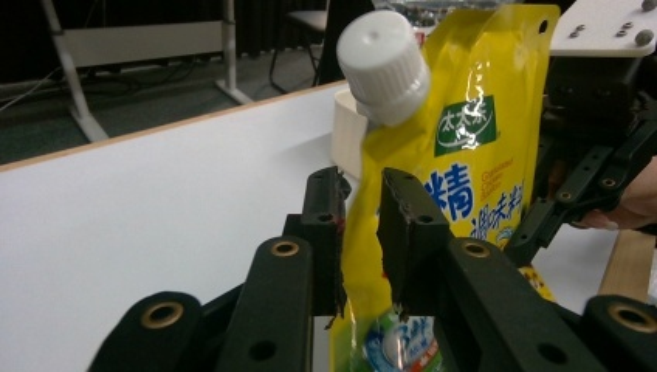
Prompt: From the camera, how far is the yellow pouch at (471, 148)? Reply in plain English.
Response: Depth: 14 centimetres.

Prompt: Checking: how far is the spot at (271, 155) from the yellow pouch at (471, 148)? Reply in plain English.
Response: Close to 33 centimetres.

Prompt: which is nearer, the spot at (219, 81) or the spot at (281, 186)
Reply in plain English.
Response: That's the spot at (281, 186).

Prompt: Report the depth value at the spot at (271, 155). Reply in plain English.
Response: The spot at (271, 155) sits about 44 centimetres away.

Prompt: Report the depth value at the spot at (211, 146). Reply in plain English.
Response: The camera is 43 centimetres from the spot at (211, 146).

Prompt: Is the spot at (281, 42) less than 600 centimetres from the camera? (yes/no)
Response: yes

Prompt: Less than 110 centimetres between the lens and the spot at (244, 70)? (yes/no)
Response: no

